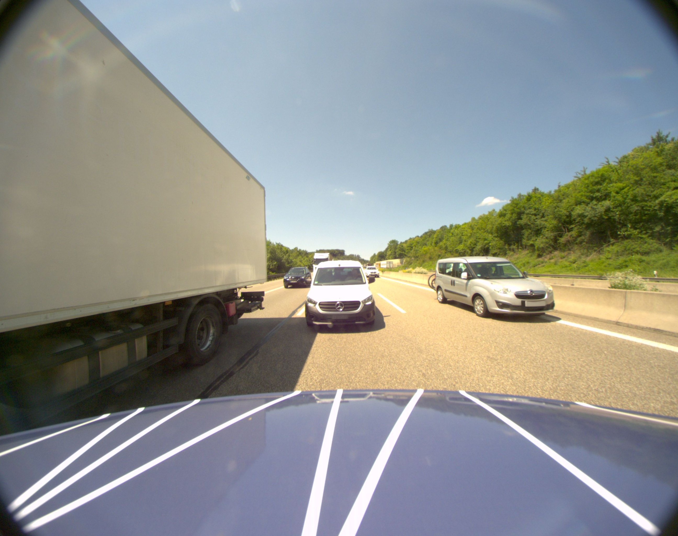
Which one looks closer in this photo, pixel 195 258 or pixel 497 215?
pixel 195 258

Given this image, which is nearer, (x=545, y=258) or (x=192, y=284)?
(x=192, y=284)

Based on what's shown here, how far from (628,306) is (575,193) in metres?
43.2

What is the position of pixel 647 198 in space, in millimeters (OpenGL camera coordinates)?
(37405, 8748, -29046)

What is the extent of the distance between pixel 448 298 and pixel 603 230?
41653 millimetres

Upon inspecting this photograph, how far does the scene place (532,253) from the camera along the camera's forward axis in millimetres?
44452

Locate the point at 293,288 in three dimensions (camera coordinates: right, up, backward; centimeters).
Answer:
(-394, -146, -2021)

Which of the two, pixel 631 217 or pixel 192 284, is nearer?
pixel 192 284

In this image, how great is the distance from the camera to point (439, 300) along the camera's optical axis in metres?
9.91

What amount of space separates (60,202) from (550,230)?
190 feet

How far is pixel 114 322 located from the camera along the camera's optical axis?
7.85 ft

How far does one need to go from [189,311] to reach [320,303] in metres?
2.73

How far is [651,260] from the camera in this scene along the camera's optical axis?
2567cm

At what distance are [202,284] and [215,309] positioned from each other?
0.63 meters

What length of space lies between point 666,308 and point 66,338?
941 cm

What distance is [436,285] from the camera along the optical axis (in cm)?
995

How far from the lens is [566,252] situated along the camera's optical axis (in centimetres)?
3883

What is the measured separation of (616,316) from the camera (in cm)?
573

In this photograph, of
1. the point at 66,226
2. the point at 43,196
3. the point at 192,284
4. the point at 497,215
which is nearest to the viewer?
the point at 43,196

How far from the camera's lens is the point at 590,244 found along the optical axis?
3485 centimetres

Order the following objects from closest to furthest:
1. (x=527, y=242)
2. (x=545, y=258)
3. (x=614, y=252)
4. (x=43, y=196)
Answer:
(x=43, y=196)
(x=614, y=252)
(x=545, y=258)
(x=527, y=242)

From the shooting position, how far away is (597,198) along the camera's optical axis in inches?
1397

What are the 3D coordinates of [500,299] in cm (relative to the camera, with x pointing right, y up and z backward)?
(444, -79, -662)
